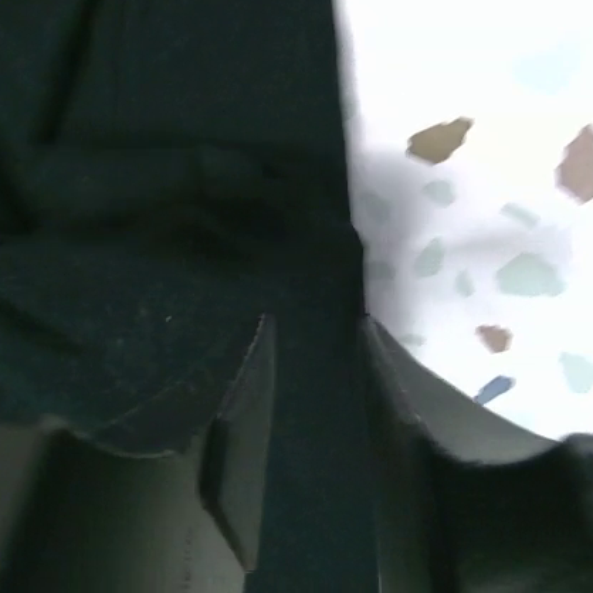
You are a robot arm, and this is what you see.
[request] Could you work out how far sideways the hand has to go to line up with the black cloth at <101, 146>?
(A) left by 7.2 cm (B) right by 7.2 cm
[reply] (A) left by 7.2 cm
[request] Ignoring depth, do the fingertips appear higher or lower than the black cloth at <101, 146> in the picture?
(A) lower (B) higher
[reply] (A) lower
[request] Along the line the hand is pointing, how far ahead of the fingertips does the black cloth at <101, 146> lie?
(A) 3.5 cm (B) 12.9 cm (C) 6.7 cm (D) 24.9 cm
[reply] (C) 6.7 cm
